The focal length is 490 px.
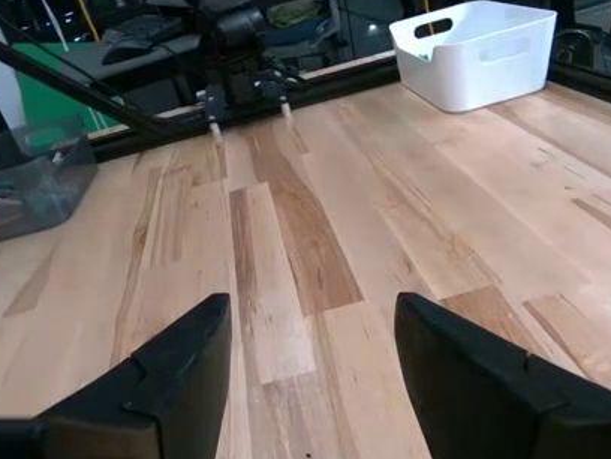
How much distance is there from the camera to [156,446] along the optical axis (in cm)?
5.7

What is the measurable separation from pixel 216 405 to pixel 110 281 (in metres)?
0.374

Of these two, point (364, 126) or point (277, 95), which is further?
point (277, 95)

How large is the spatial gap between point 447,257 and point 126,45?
99.4cm

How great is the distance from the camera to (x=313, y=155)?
56.5 centimetres

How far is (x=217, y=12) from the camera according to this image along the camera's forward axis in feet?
2.094

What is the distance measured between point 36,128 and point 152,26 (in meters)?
0.643

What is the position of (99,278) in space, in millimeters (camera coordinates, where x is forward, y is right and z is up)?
(431, -189, -45)

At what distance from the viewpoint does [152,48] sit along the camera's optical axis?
42.65 inches

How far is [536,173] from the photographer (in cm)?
42.9

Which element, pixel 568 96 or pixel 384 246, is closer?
pixel 384 246

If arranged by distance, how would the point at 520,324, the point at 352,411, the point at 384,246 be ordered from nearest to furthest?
the point at 352,411, the point at 520,324, the point at 384,246

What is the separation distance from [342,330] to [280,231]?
0.466 ft

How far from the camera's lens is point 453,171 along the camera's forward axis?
1.516 feet

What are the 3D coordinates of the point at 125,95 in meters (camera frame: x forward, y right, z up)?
(1.051, -0.404, 0.299)

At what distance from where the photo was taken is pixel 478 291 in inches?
12.61

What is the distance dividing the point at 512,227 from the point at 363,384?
0.589ft

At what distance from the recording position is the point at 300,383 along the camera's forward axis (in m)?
0.285

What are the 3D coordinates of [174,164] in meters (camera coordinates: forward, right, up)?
(0.641, -0.177, 0.088)

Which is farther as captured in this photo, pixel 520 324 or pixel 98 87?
pixel 98 87

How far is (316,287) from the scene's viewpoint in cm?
35.8

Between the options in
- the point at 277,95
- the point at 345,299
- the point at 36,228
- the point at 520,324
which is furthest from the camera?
the point at 277,95

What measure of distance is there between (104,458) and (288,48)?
326.6 cm
